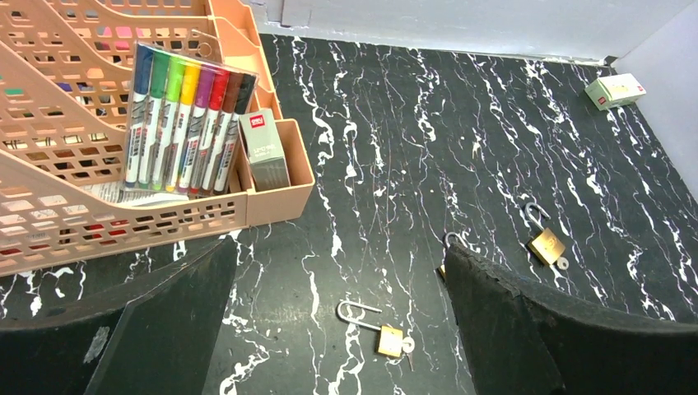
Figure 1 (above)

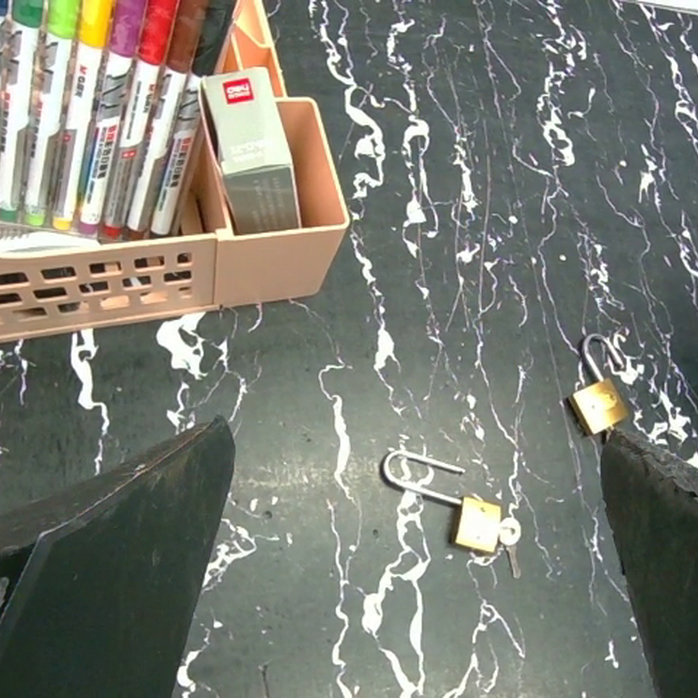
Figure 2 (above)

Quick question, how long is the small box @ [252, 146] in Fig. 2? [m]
about 0.076 metres
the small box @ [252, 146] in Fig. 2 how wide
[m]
about 0.031 metres
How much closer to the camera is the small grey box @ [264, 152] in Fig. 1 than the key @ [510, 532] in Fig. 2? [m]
0.081 metres
